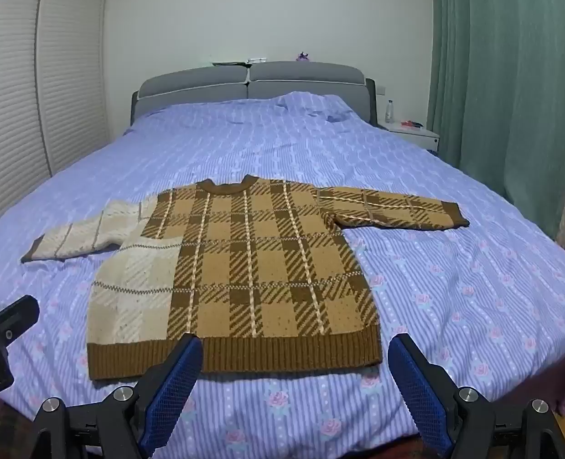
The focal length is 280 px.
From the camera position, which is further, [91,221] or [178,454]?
[91,221]

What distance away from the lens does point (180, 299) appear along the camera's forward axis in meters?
0.329

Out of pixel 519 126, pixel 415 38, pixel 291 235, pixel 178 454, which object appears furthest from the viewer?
pixel 415 38

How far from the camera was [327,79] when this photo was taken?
185.6cm

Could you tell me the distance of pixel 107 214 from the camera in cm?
48.6

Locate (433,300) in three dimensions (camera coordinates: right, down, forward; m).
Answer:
(0.194, 0.088, 0.316)

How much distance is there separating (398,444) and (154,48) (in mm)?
2655

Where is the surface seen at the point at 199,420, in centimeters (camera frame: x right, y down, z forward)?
(-8.9, 19.1, 22.9)

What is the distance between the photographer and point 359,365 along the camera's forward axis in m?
0.253

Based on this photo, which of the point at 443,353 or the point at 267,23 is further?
the point at 267,23

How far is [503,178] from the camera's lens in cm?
125.3

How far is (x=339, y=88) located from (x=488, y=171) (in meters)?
1.173

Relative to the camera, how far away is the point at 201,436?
0.221 m

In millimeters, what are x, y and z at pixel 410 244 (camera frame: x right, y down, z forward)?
(204, 21, 417)

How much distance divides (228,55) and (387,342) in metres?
2.319

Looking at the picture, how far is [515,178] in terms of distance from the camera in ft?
3.670

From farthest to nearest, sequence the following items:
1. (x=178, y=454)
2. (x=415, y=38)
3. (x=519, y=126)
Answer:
(x=415, y=38)
(x=519, y=126)
(x=178, y=454)

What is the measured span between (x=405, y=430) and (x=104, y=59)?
290.3 cm

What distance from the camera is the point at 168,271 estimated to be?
363mm

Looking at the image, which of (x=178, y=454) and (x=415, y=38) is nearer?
(x=178, y=454)

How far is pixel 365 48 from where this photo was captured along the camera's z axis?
1.885 metres

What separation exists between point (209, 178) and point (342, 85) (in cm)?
167.4

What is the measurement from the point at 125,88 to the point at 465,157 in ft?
8.979
